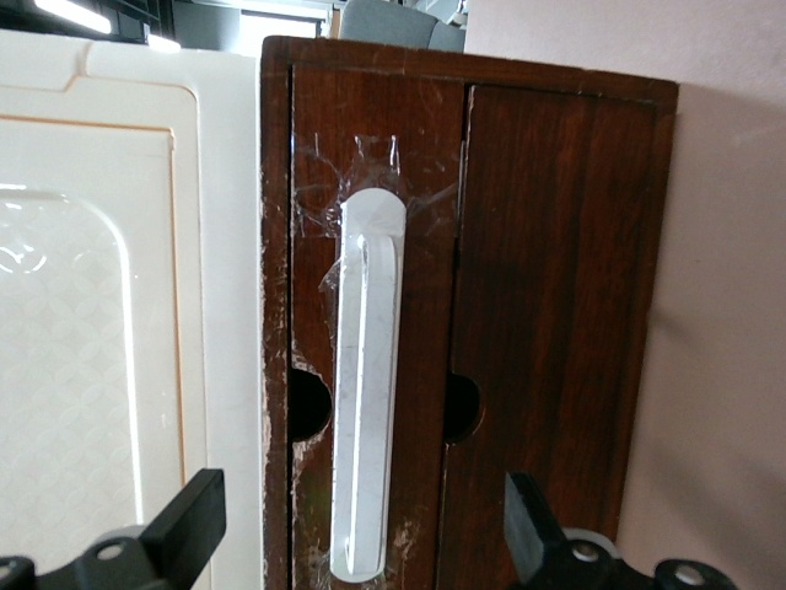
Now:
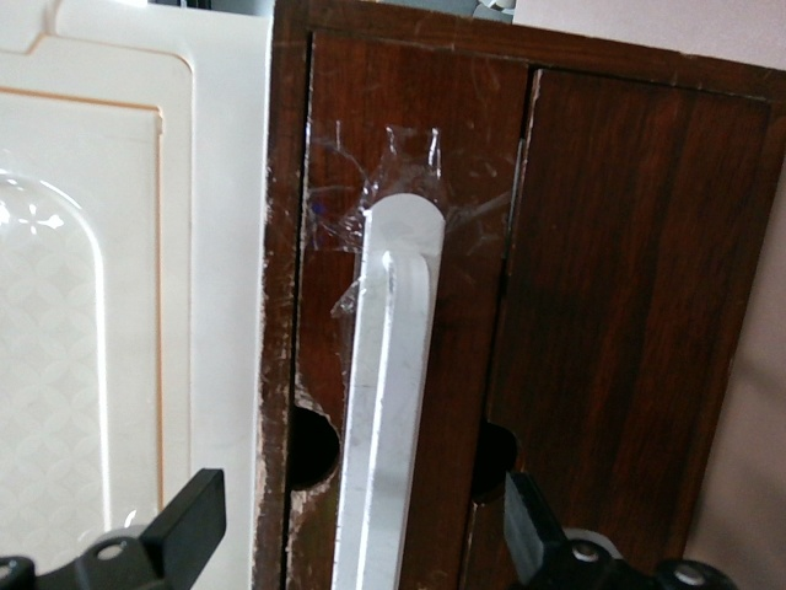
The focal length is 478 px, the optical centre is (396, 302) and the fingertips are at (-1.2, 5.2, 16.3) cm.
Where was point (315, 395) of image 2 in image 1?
[308, 357]
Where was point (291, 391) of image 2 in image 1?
[289, 355]
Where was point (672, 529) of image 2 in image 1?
[613, 457]
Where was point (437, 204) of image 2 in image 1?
[399, 195]
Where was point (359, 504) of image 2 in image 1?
[350, 449]
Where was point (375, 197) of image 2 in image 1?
[348, 192]
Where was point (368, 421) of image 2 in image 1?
[353, 376]
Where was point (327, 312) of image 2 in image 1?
[315, 288]
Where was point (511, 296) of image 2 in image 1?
[464, 267]
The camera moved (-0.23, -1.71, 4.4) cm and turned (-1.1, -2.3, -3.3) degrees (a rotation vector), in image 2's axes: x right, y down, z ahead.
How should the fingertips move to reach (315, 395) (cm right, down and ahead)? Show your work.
Same point in image 1: (308, 357)
Lens distortion: small
With the camera's turn undone = (308, 357) rotated by (1.1, 2.3, 3.3) degrees = (325, 343)
Disparity in y = 343 - 395 = -52 px
Pixels from centre = 343 - 302 = 41 px
Depth = (focal length * move down - pixels from centre * move ahead) / disparity = (478 * (-1.71) - 41 * 4.4) / (-52) = (-817.38 - 180.4) / (-52) = -997.78 / (-52) = 19.2 cm
Right of the camera = (x - centre x) * depth / focal length = (315 - 396) * 19.2 / 478 = -3.3 cm
Down from the camera = (y - centre y) * depth / focal length = (395 - 302) * 19.2 / 478 = 3.7 cm
Offset = (right, down, depth) - fingertips = (-3.3, 3.7, 19.2) - (-1.2, 5.2, 16.3) = (-2.1, -1.5, 2.9) cm
Would closing now pinch that exact spot? no
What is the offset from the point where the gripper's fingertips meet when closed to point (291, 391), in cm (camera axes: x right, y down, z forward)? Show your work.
Same point in image 1: (289, 355)
Lens distortion: small
With the camera's turn undone = (289, 355) rotated by (1.1, 2.3, 3.3) degrees = (307, 340)
Disparity in y = 340 - 391 = -51 px
Pixels from centre = 340 - 302 = 38 px
Depth = (focal length * move down - pixels from centre * move ahead) / disparity = (478 * (-1.71) - 38 * 4.4) / (-51) = (-817.38 - 167.2) / (-51) = -984.58 / (-51) = 19.3 cm
Right of the camera = (x - centre x) * depth / focal length = (291 - 396) * 19.3 / 478 = -4.2 cm
Down from the camera = (y - centre y) * depth / focal length = (391 - 302) * 19.3 / 478 = 3.6 cm
Offset = (right, down, depth) - fingertips = (-4.2, 3.6, 19.3) - (-1.2, 5.2, 16.3) = (-3.0, -1.6, 3.0) cm
Would closing now pinch that exact spot? no
